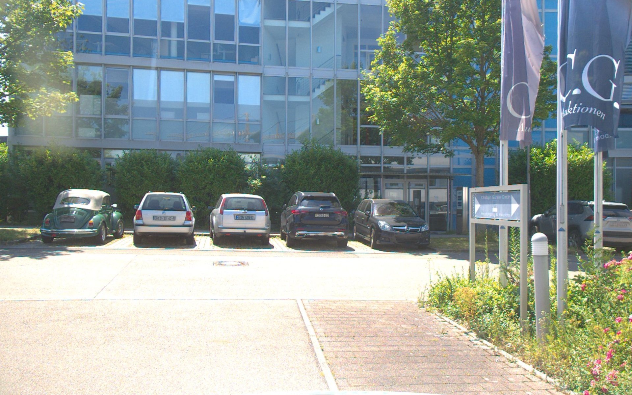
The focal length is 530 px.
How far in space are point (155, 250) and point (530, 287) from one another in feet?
33.6

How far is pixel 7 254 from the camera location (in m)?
12.4

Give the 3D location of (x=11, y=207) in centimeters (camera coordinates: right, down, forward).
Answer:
(-1166, 47, 2002)

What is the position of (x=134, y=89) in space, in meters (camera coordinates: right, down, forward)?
(-8.61, -4.61, 24.56)

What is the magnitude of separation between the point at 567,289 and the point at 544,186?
1833 centimetres

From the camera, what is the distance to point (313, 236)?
51.4 feet

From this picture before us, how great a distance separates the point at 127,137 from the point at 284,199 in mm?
8388

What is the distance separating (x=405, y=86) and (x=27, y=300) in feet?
43.2

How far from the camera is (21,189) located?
70.9ft

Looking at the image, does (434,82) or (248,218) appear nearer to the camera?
(248,218)

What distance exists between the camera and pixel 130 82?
24.3 m

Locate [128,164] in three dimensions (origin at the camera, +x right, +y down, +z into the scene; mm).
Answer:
(-7738, -1160, 21309)

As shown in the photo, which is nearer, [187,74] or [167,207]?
[167,207]

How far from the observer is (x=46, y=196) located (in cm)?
1985

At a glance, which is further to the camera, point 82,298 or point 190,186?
point 190,186

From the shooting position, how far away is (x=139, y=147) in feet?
79.7

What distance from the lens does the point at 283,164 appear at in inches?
1019

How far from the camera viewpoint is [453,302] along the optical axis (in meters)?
7.44

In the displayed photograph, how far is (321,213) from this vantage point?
1566 centimetres

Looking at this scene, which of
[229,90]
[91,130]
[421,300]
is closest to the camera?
[421,300]

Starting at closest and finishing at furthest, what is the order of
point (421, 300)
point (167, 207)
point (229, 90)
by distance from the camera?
point (421, 300) < point (167, 207) < point (229, 90)

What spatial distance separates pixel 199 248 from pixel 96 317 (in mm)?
8270

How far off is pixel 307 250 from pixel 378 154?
12.4 m
